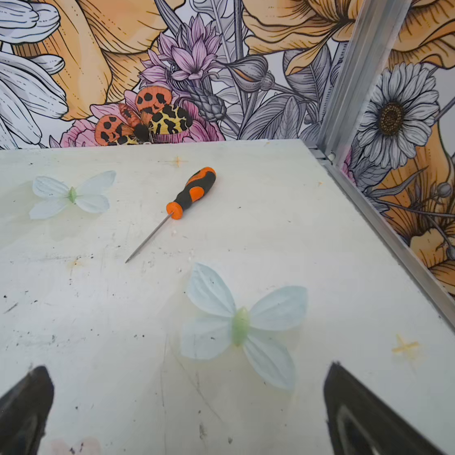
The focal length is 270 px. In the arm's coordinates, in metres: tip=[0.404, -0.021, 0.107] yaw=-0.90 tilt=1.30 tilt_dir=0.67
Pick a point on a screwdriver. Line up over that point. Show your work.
Screwdriver: at (201, 181)
Spot straight below the gripper: (185, 448)
Gap right in the picture ≈ 0.021 m
Gap up in the picture ≈ 0.232 m
Picture right, in the arm's axes = (cos(yaw), sin(yaw)) = (cos(-0.90), sin(-0.90)) = (0.622, -0.783)
Picture up, in the arm's axes = (-sin(yaw), cos(yaw)) = (0.783, 0.622)
Move = gap right * picture right + gap up * picture up = 0.021 * (0.622, -0.783) + 0.232 * (0.783, 0.622) = (0.195, 0.128) m
New position = tip + move = (0.404, -0.021) + (0.195, 0.128) = (0.599, 0.107) m
Length of the move = sqrt(0.195^2 + 0.128^2) = 0.233 m
Lined up to begin with (within 0.02 m)? 0.233 >= 0.02, so no
